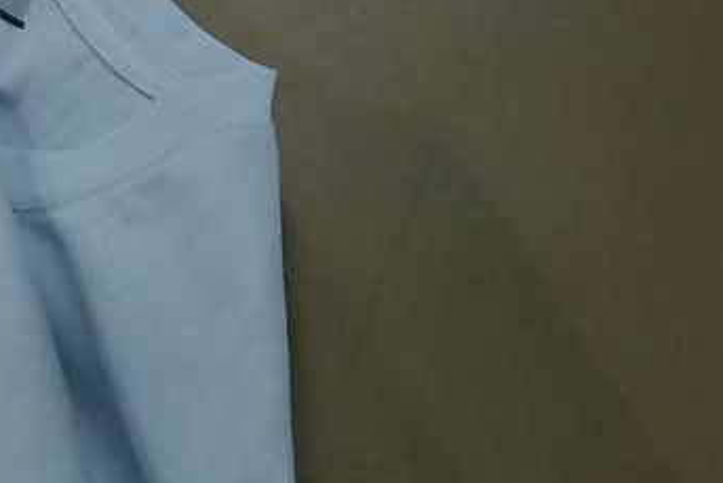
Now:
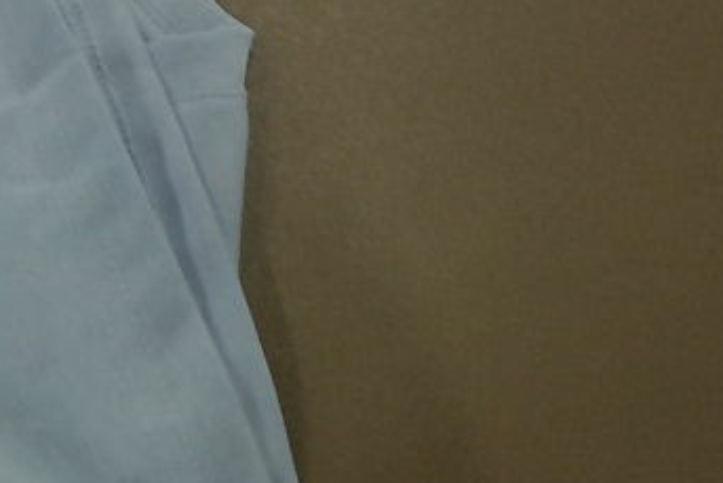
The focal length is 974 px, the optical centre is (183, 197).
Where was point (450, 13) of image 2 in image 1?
[624, 77]
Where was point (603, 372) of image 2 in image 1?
out of view
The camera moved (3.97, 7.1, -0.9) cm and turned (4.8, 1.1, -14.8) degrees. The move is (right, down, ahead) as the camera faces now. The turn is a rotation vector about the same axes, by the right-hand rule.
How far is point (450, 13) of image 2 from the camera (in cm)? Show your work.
Match in image 1: (624, 77)
Lens distortion: small
Corrected for the turn = (624, 77) rotated by (-4.8, -1.1, 14.8) degrees = (606, 272)
Parallax in y = 272 - 13 = 259 px
Pixels from centre = 272 - 197 = 75 px
Depth = (focal length × move down - pixels from centre × move ahead) / parallax = (974 × 7.1 - 75 × (-0.9)) / 259 = (6915.4 - (-67.5)) / 259 = 6982.9 / 259 = 27.0 cm
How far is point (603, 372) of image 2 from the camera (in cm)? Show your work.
Match in image 1: out of view, so can't triangulate
Estimated depth ≈ 22.5 cm
